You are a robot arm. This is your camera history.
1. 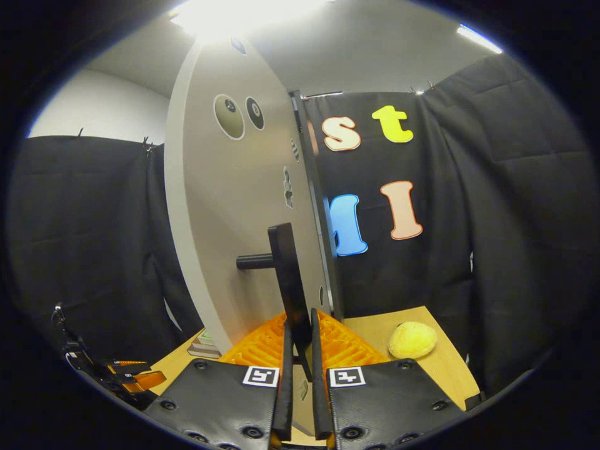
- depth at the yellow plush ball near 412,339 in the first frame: 46.6 cm
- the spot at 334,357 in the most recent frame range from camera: 7.6 cm
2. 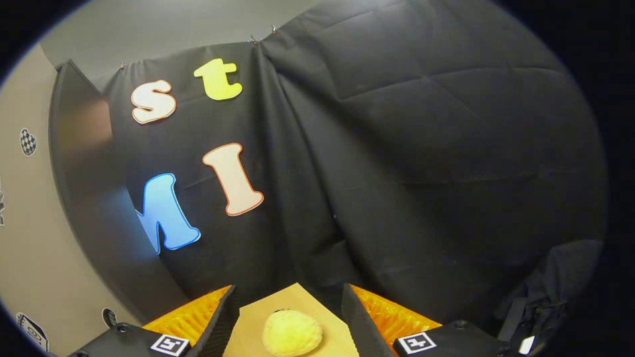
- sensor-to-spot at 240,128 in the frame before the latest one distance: 14.7 cm
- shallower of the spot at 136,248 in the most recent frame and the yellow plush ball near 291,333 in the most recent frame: The spot at 136,248 in the most recent frame
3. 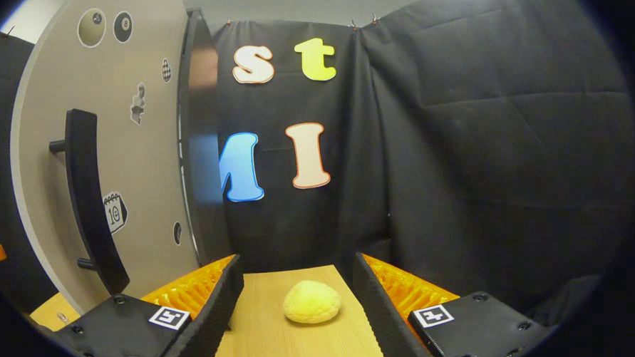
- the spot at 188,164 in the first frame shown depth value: 9.1 cm
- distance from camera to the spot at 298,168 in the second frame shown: 85.3 cm
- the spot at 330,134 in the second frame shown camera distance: 79.0 cm
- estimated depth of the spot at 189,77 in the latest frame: 32.8 cm
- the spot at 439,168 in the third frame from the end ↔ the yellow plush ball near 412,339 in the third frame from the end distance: 86.9 cm
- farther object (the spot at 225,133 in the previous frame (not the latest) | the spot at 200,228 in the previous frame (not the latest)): The spot at 225,133 in the previous frame (not the latest)
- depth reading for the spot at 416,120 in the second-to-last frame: 60.7 cm
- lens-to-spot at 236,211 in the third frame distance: 85.9 cm
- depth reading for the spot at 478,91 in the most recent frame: 58.4 cm
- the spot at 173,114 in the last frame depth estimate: 31.8 cm
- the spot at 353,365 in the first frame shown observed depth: 6.8 cm
